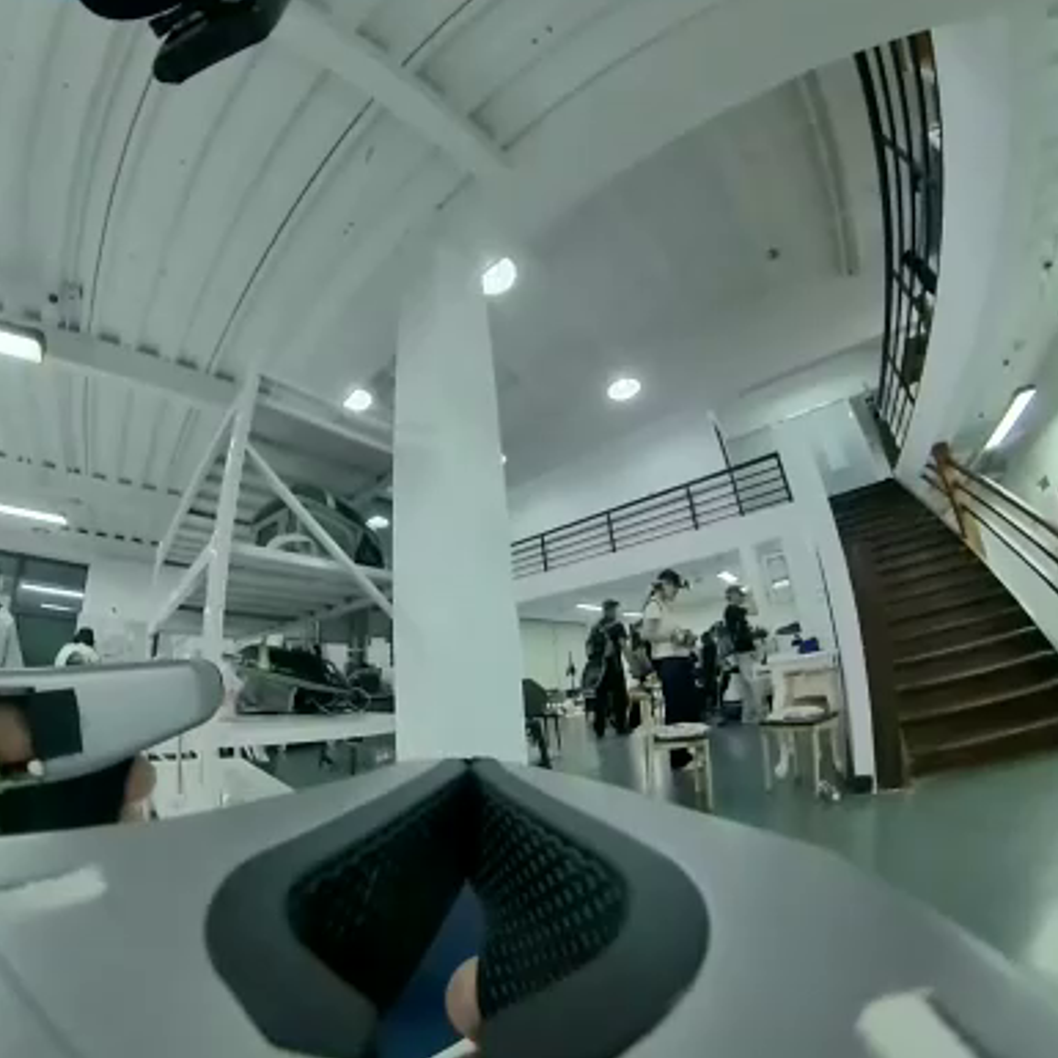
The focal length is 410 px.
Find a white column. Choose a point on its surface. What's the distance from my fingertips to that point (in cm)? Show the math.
Where the fingertips would meet: at (451, 755), depth ≈ 10.7 cm
White column: at (460, 660), depth ≈ 95.9 cm
Ahead = object depth − fingertip depth = 95.9 − 10.7 = 85.2 cm
Right of the fingertips ≈ -3.2 cm
Down from the fingertips ≈ 18.5 cm
Straight-line distance = √(ahead² + right² + down²) = √(85.2² + (-3.2)² + 18.5²) = 87.2 cm
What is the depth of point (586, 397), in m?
6.44
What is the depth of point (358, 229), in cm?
143.3
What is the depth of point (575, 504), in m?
7.01
